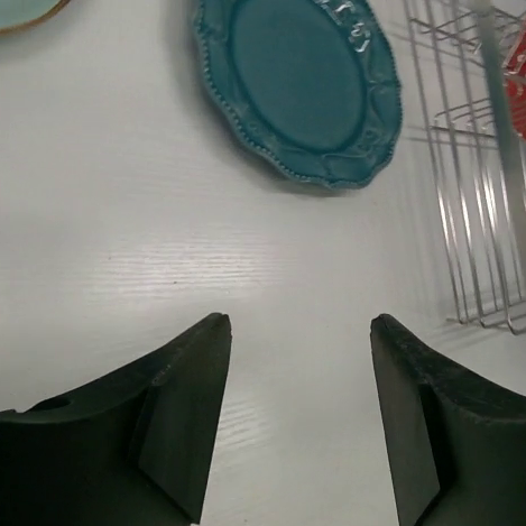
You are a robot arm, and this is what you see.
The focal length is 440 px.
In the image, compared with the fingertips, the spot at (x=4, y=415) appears lower.
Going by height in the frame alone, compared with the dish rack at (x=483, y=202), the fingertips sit lower.
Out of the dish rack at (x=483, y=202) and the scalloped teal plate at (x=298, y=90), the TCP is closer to the scalloped teal plate.
